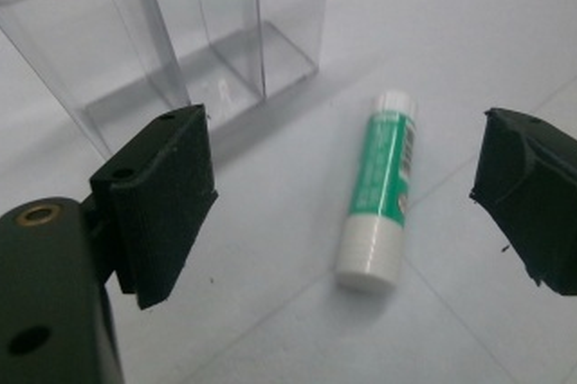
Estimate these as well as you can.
the glue stick est. width ... 2.2 cm
the glue stick observed depth ... 15.3 cm
